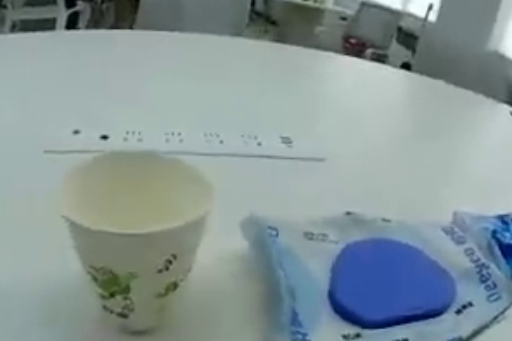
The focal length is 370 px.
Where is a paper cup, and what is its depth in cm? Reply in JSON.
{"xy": [137, 236], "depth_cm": 14.1}
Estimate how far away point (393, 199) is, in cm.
34.6
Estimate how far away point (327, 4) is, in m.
3.04
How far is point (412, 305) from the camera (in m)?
0.22
